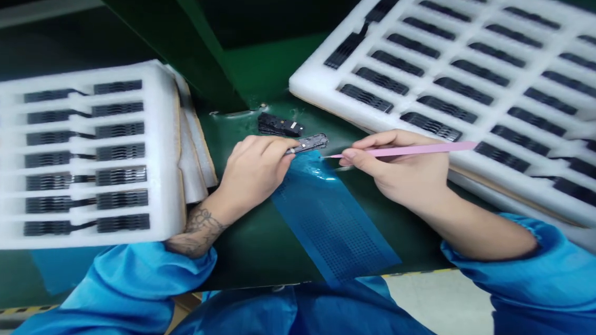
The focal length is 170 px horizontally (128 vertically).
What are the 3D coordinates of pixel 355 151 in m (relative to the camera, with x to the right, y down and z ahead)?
(0.061, -0.022, 0.183)

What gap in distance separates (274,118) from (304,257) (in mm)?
271

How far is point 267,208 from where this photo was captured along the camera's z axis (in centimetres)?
24.8

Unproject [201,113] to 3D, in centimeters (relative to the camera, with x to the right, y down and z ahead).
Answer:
(-15.7, -11.6, 25.6)

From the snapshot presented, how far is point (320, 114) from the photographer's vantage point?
26.2 cm

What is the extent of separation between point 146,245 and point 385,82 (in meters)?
0.368

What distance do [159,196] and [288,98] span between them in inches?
9.72

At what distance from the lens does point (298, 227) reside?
24.5 cm

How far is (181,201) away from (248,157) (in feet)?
0.348

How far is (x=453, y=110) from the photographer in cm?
21.3

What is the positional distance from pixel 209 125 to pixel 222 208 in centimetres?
17.9

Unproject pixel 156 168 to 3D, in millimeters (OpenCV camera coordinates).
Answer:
(-146, 1, 159)

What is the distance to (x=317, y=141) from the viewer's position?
24.0 cm

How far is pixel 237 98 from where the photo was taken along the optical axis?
0.256 meters

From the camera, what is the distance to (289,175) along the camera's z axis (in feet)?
0.834

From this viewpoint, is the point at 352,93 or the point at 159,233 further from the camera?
the point at 352,93

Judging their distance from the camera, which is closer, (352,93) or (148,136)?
(148,136)

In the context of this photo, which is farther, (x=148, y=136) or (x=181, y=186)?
(x=181, y=186)

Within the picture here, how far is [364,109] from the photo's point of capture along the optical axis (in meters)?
0.201

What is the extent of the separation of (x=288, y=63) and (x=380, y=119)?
0.636 feet

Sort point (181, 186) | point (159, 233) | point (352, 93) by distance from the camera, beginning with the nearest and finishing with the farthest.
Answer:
point (159, 233), point (181, 186), point (352, 93)

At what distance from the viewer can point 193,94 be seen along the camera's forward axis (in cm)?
25.6

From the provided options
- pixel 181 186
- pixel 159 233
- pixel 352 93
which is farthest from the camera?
pixel 352 93
